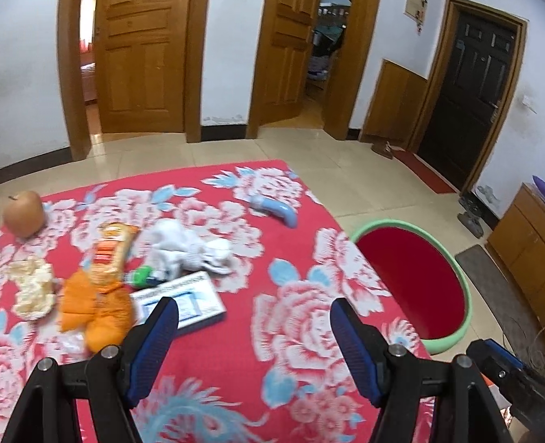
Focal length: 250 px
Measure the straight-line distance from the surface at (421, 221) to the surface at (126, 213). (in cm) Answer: 165.1 cm.
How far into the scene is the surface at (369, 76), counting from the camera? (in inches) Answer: 72.8 in.
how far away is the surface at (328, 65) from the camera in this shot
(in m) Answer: 3.182 m.
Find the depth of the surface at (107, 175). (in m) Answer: 1.285 m.
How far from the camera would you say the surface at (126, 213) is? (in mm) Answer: 302 mm.
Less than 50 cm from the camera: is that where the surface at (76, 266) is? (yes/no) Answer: Yes.
